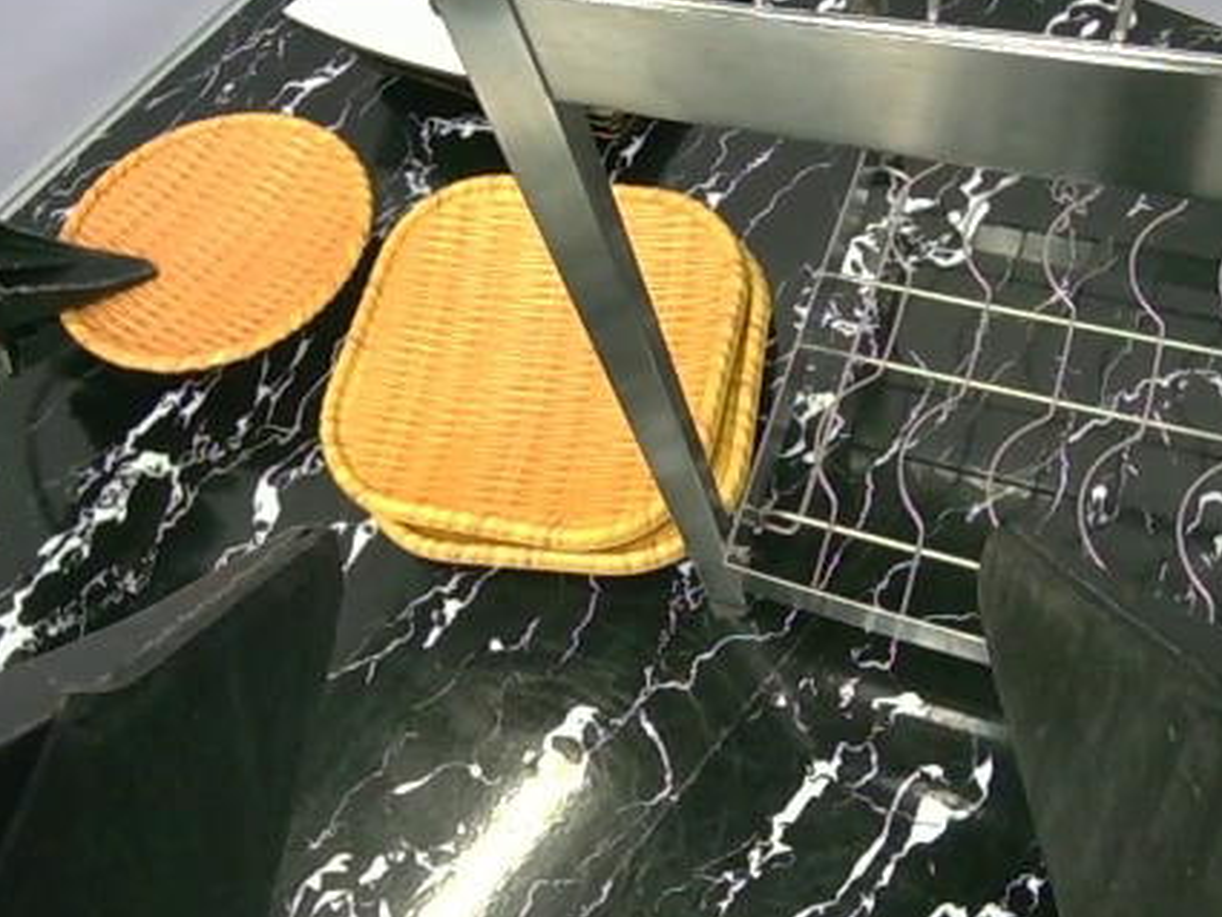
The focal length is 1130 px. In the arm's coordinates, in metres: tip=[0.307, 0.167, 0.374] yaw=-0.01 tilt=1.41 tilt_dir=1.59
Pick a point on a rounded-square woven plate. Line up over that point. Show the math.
Rounded-square woven plate: pixel (475, 426)
Spot straight below the gripper: (830, 902)
Gap right in the picture ≈ -0.157 m
Gap up in the picture ≈ 0.221 m
Picture right, in the arm's axes = (cos(yaw), sin(yaw)) = (cos(-0.01), sin(-0.01)) = (1.000, -0.010)
Picture up, in the arm's axes = (-sin(yaw), cos(yaw)) = (0.010, 1.000)
Move = gap right * picture right + gap up * picture up = -0.157 * (1.000, -0.010) + 0.221 * (0.010, 1.000) = (-0.155, 0.223) m
New position = tip + move = (0.307, 0.167) + (-0.155, 0.223) = (0.152, 0.390) m
Length of the move = sqrt((-0.155)^2 + 0.223^2) = 0.272 m
Lined up before the move (within 0.02 m)? 0.272 >= 0.02, so no
